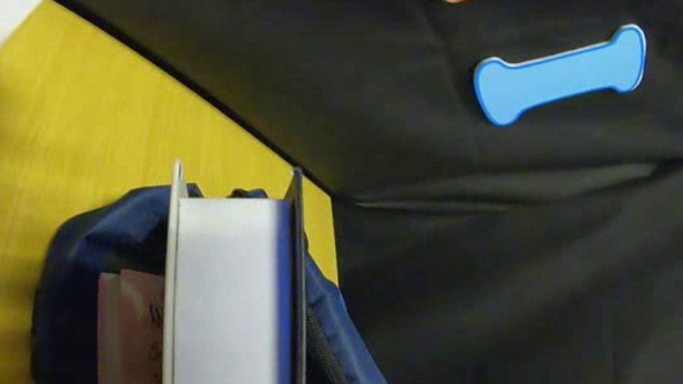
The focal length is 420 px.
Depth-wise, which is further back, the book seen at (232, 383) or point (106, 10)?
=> point (106, 10)
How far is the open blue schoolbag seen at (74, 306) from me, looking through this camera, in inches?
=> 9.6 in
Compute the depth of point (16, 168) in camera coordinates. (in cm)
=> 27.0 cm
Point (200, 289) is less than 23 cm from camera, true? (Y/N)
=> Y
